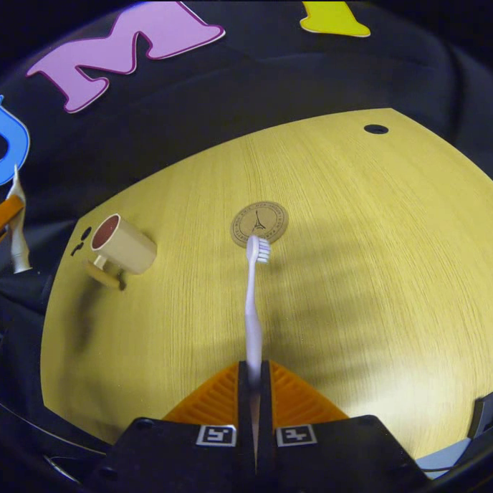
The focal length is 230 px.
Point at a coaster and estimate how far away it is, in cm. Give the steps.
Location: (260, 223)
Opposite edges: (231, 227), (287, 218)
Apparent span = √((287 − 231)² + (227 − 218)²) = 57 px
Real span ≈ 8.8 cm
Depth = focal length × real span / apparent span = 230 × 8.8 / 57 = 35.5 cm
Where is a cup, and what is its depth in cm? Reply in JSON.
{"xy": [124, 248], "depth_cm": 32.3}
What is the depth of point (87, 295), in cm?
41.4
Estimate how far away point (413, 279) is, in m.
0.213
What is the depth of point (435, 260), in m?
0.211
